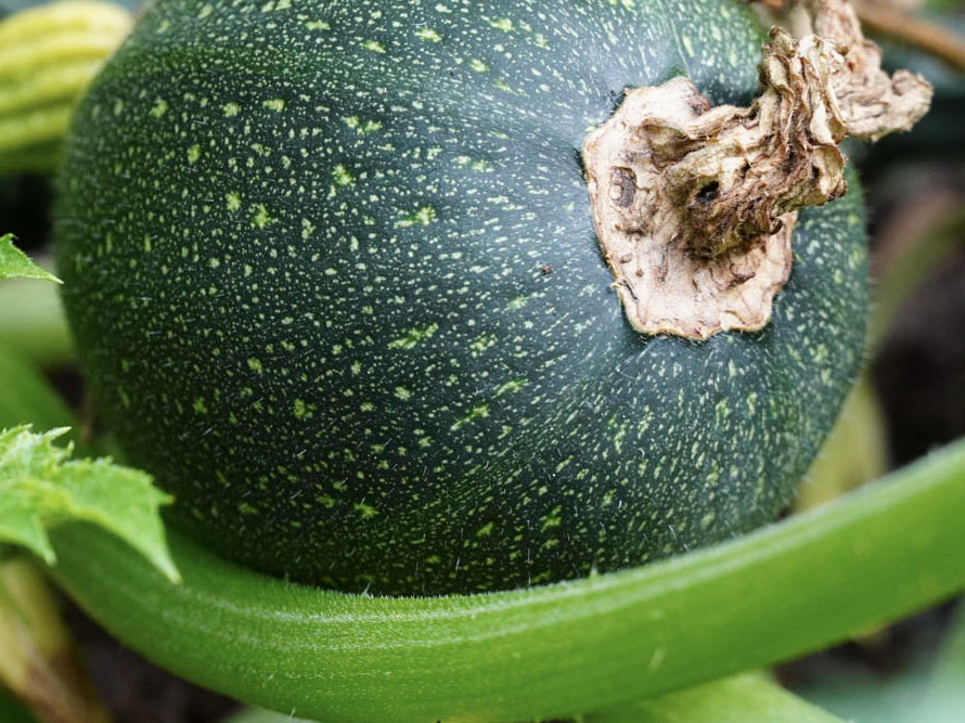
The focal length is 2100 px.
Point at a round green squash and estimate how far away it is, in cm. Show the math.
Location: (428, 252)
Edge pixels: (134, 29), (768, 518)
Apparent size = sqrt((768 - 134)^2 + (518 - 29)^2) = 801 px
True size: about 10.2 cm
Depth = focal length * true size / apparent size = 2100 * 10.2 / 801 = 26.7 cm
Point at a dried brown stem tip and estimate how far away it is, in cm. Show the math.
Location: (740, 163)
Edge pixels: (627, 312), (853, 13)
Apparent size = sqrt((853 - 627)^2 + (312 - 13)^2) = 375 px
True size: about 4.8 cm
Depth = focal length * true size / apparent size = 2100 * 4.8 / 375 = 26.9 cm
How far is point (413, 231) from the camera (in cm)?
26.0
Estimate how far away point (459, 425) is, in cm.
26.0
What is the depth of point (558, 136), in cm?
26.4
